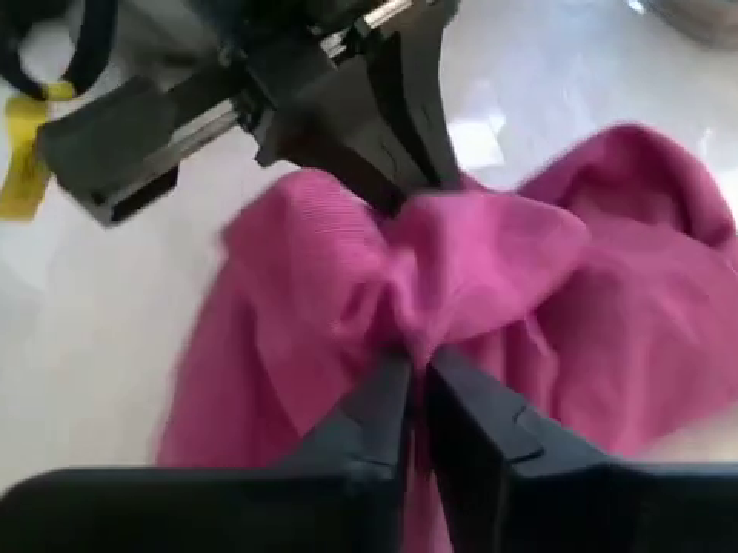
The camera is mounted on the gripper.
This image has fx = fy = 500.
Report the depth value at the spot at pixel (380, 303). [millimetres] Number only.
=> 106
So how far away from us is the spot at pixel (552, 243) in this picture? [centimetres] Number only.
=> 13.6
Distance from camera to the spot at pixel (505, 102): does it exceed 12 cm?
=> yes
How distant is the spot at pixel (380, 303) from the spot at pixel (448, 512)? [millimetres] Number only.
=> 42
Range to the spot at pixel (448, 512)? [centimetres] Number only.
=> 8.6
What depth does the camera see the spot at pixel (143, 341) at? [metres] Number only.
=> 0.229
